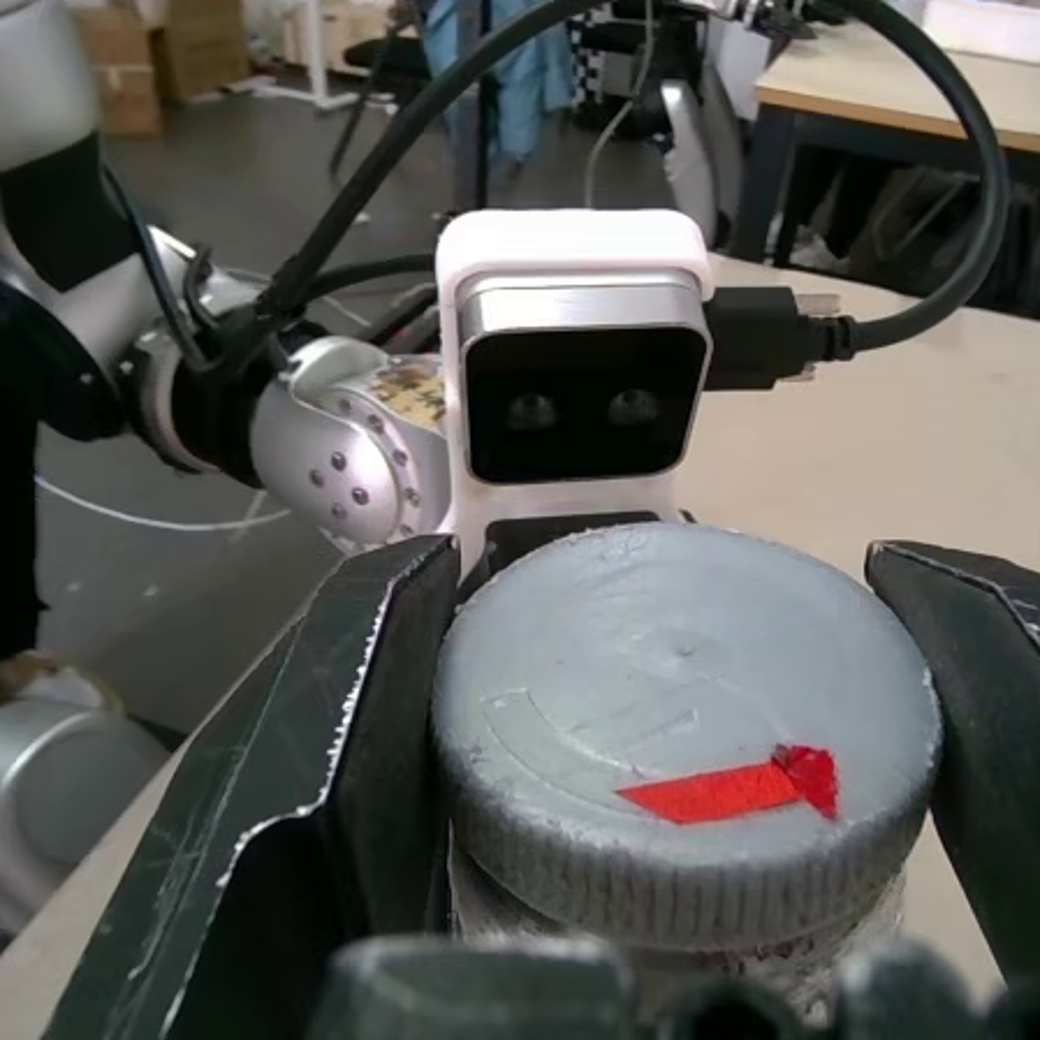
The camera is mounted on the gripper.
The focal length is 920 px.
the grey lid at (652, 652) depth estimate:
8.4 centimeters.
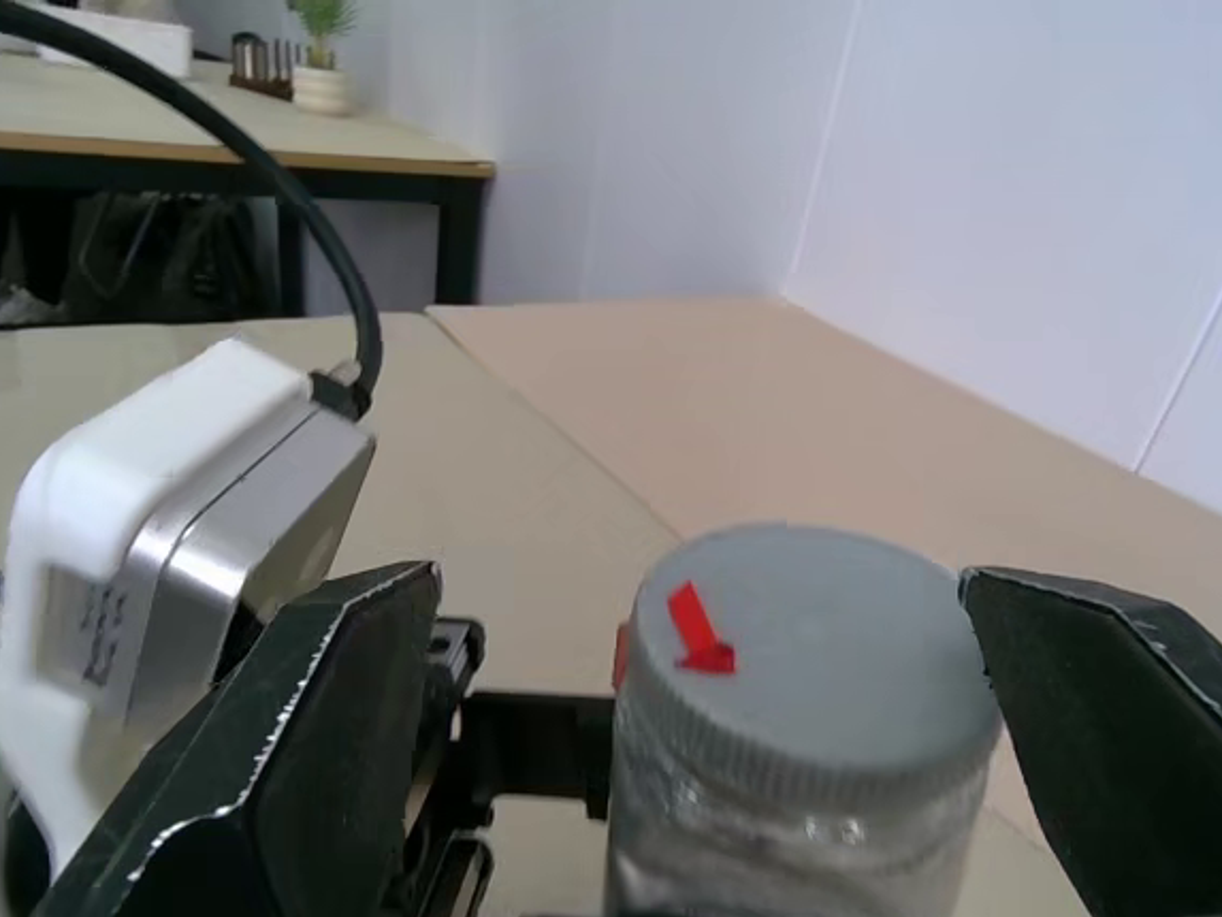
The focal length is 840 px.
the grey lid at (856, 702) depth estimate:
9.0 centimeters.
